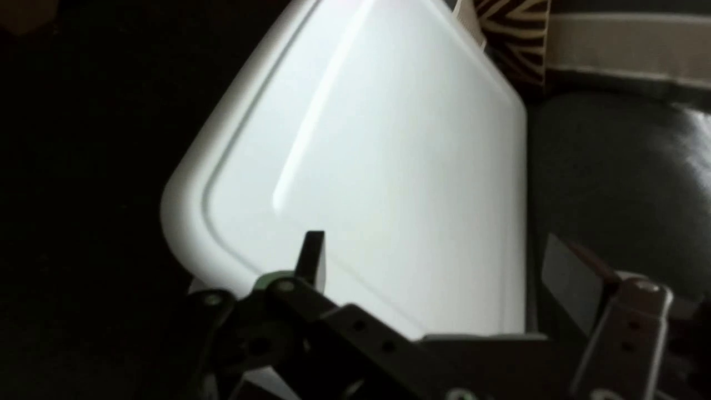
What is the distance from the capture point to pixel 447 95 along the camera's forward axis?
0.530 meters

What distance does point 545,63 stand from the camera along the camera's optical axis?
744 millimetres

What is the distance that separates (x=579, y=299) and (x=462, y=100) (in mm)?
464

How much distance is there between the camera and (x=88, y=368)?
0.653 m

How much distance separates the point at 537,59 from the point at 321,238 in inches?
28.44

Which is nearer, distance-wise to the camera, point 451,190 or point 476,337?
point 476,337

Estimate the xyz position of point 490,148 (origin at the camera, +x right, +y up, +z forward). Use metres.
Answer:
(0.191, 0.077, 0.590)

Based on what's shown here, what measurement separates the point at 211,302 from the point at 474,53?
63.3 cm

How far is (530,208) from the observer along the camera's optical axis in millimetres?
622

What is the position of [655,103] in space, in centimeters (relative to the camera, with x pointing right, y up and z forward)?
(46.7, 15.5, 64.2)

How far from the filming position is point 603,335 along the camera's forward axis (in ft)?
0.290

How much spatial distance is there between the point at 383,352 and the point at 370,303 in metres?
0.248

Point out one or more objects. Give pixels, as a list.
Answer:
- lid [389, 167]

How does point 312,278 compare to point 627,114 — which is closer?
point 312,278

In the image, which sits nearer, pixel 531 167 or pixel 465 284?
pixel 465 284

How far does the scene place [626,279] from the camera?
0.395ft

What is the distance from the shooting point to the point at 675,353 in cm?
11.4

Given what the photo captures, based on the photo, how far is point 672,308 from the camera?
0.362 ft
